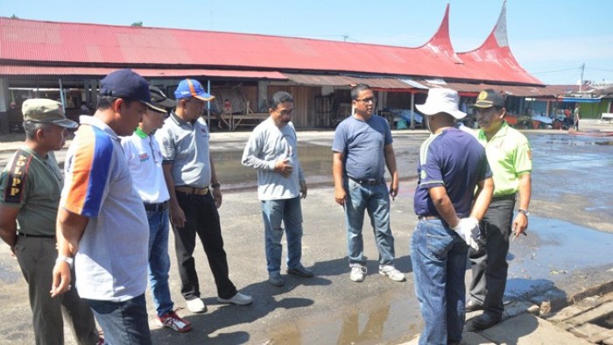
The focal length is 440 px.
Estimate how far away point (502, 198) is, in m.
3.59
